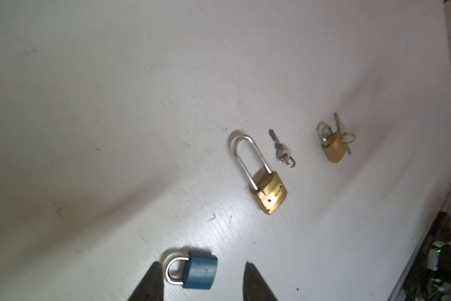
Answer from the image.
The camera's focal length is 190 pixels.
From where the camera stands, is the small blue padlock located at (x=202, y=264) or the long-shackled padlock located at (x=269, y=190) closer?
The small blue padlock.
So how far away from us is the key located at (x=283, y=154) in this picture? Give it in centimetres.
Maybe 18.6 cm.
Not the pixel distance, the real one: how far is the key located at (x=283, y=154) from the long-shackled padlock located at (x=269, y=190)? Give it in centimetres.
Estimated: 4.2 cm.
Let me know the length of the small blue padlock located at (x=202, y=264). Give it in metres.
My estimate is 0.039 m.
